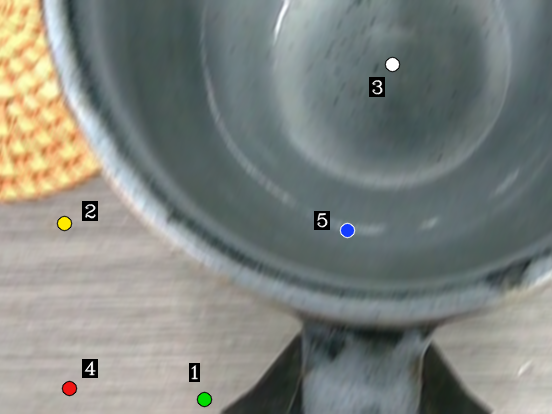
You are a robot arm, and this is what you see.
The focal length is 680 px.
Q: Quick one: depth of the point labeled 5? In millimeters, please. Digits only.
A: 118
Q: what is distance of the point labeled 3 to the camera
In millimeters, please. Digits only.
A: 126
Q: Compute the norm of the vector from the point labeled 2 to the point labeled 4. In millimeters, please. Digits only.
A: 46
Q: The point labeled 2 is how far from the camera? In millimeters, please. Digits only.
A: 189
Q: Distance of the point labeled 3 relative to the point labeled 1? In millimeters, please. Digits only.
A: 107
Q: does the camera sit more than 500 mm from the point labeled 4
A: nope
